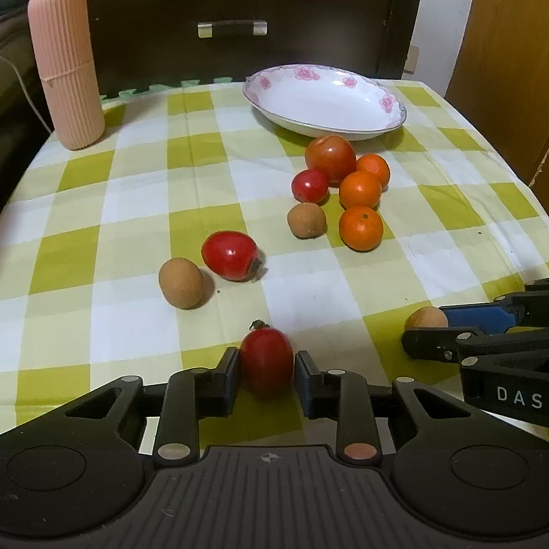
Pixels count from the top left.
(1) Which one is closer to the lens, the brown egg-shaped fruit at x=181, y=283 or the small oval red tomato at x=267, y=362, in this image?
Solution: The small oval red tomato
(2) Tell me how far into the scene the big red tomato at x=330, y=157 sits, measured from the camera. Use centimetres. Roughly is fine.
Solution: 23cm
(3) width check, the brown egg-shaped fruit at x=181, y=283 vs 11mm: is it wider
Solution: Yes
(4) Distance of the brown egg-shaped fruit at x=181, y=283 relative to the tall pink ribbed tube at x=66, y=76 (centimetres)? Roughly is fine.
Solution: 25cm
